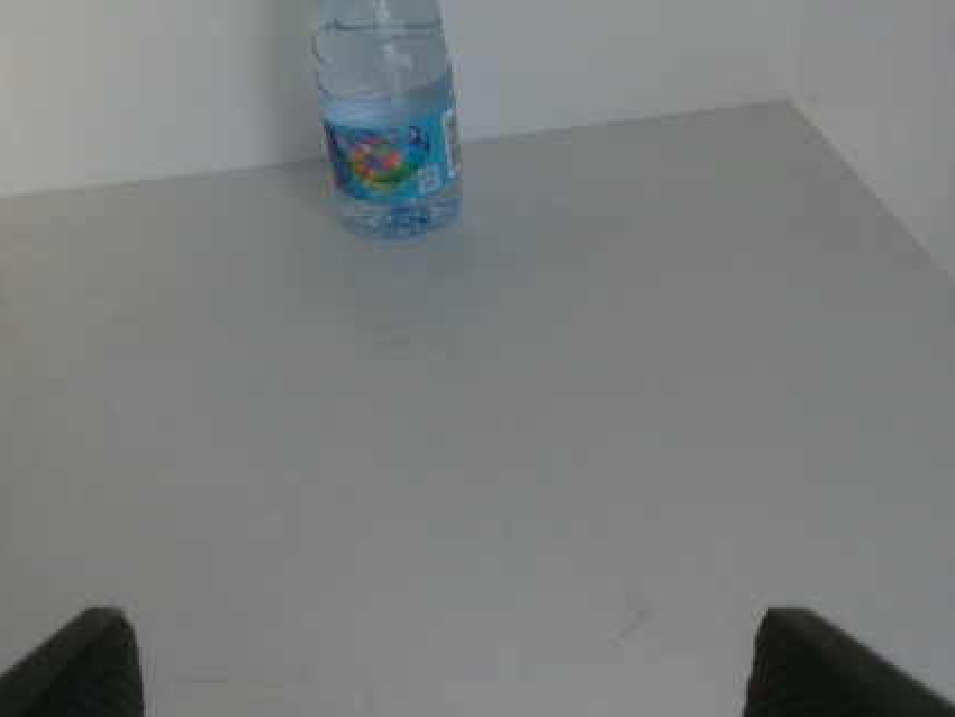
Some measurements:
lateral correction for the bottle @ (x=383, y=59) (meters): 0.012 left
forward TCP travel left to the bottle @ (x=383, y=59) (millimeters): 395
